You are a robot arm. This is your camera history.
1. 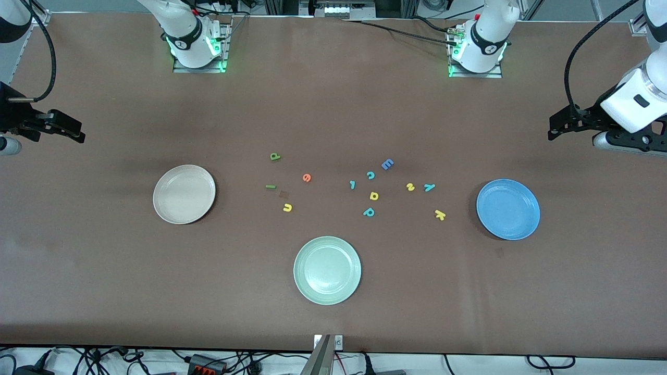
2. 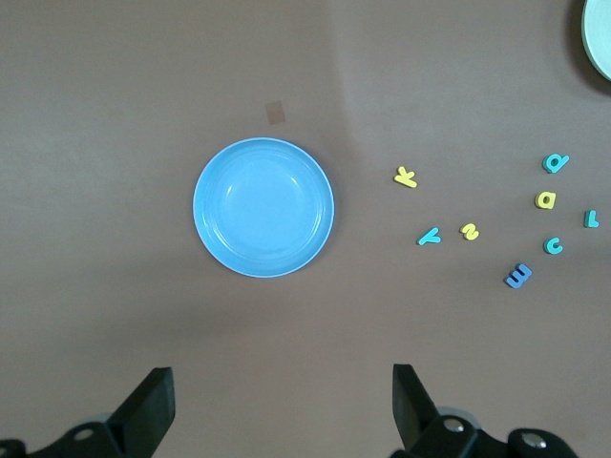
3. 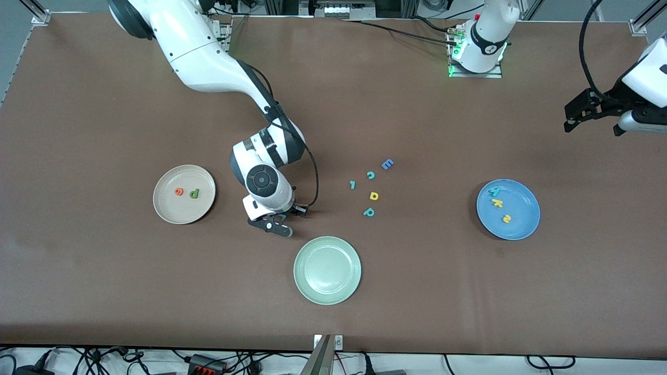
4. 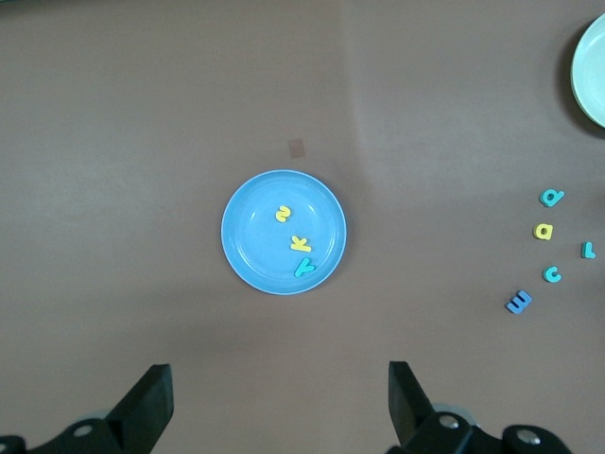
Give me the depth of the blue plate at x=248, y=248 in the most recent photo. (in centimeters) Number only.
59.7
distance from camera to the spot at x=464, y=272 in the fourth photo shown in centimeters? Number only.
59.5
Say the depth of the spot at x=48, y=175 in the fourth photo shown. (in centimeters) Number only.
60.8
